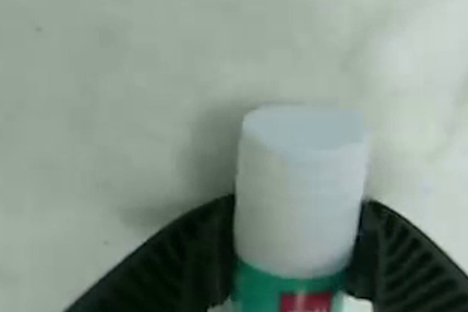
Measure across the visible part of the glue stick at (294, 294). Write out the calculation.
Actual size ≈ 1.9 cm
Opposite edges: (235, 291), (341, 298)
Size in pixels = √((341 − 235)² + (298 − 291)²) = 106 px
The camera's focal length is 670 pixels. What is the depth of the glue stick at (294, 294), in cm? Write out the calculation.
Depth = focal length × actual size ÷ size in pixels = 670 × 1.9 ÷ 106 = 12.0 cm
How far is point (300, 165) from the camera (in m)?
0.107
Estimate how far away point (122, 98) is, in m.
0.126
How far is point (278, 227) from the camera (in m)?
0.112
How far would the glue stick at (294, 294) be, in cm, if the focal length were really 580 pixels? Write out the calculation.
Depth = focal length × actual size ÷ size in pixels = 580 × 1.9 ÷ 106 = 10.4 cm
